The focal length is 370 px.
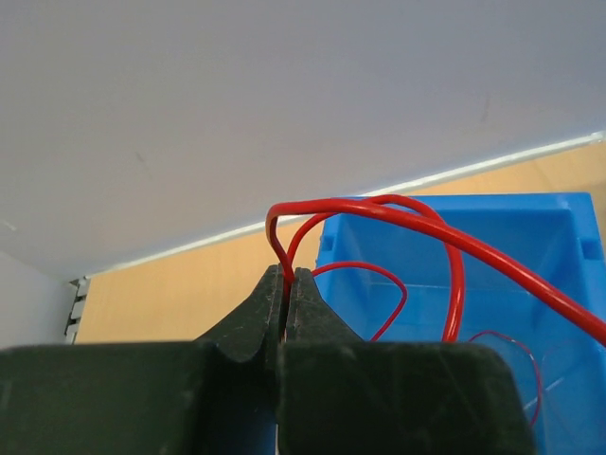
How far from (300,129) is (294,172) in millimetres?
50

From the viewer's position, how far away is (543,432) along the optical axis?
0.776ft

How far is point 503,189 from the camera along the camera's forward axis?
34.1 centimetres

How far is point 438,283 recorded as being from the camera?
0.999 ft

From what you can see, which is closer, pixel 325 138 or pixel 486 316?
pixel 486 316

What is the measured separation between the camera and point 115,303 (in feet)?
1.344

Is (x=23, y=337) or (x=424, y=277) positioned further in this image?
(x=23, y=337)

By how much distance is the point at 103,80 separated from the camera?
10.11 inches

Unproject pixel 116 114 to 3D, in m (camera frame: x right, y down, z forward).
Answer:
(-0.144, -0.090, 0.280)

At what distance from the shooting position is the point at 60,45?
234 mm

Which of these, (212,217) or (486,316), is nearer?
(486,316)

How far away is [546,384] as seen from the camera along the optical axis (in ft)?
0.779

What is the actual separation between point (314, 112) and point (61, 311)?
393mm

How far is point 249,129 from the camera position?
0.306 metres

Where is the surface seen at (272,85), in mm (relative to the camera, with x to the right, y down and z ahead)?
(-25, -109, 275)

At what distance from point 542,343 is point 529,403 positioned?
0.041m

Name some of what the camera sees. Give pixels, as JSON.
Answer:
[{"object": "red cable", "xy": [454, 237]}]

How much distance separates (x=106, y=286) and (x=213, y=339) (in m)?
0.412
